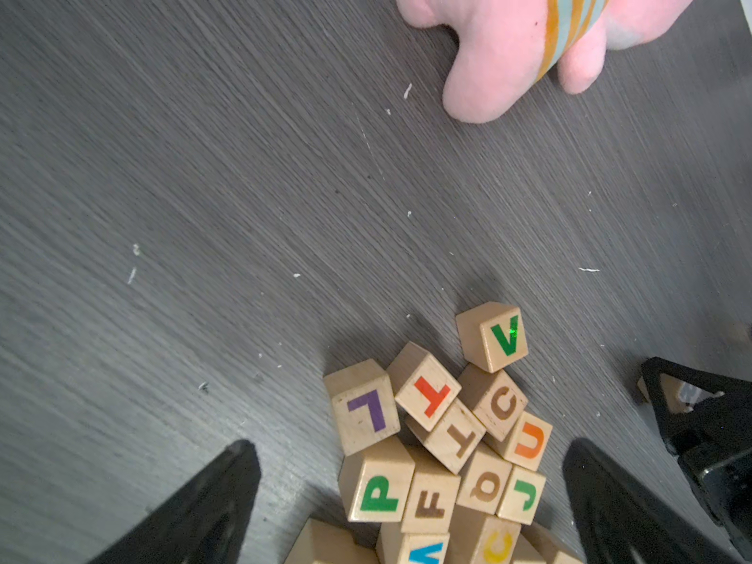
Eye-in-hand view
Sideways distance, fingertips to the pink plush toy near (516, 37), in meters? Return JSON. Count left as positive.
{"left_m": -0.054}
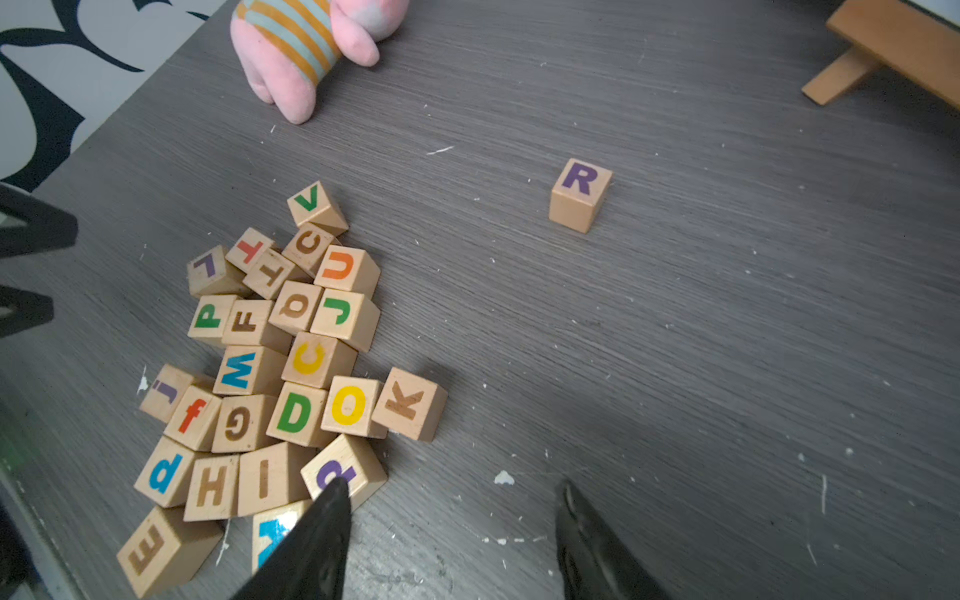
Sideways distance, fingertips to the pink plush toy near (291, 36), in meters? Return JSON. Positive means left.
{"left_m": 0.156}
